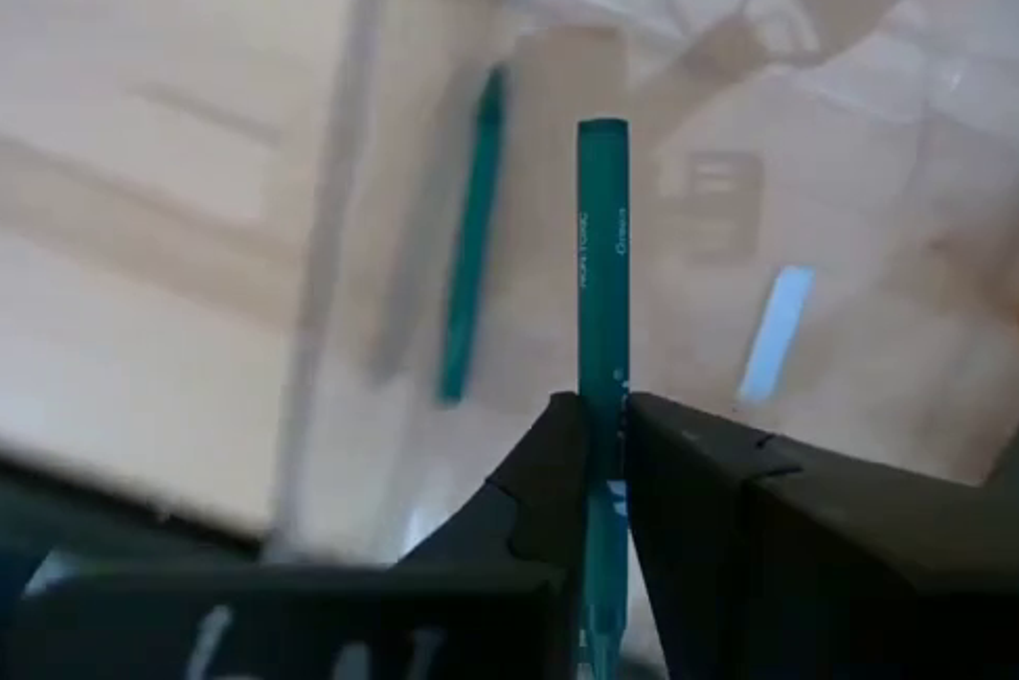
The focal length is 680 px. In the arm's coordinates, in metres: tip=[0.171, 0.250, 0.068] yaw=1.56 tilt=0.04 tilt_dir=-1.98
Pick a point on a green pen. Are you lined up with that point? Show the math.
Green pen: pixel (599, 304)
Going straight down, the gripper lands at: (595, 266)
Error right in the image ≈ -0.002 m
Error up in the image ≈ 0.020 m, ignoring height (the point only appears below the landing spot because of the viewpoint)
Image right, in the arm's axes = (cos(yaw), sin(yaw)) = (cos(1.56), sin(1.56)) = (0.011, 1.000)
Image up, in the arm's axes = (-sin(yaw), cos(yaw)) = (-1.000, 0.011)
Move = error right × image right + error up × image up = -0.002 × (0.011, 1.000) + 0.020 × (-1.000, 0.011) = (-0.020, -0.002) m
Target = tip + move = (0.171, 0.250) + (-0.020, -0.002) = (0.151, 0.248) m
Length of the move = √((-0.020)² + (-0.002)²) = 0.02010 m
Lined up (within 0.02 m)? 0.02010 ≥ 0.02, so no
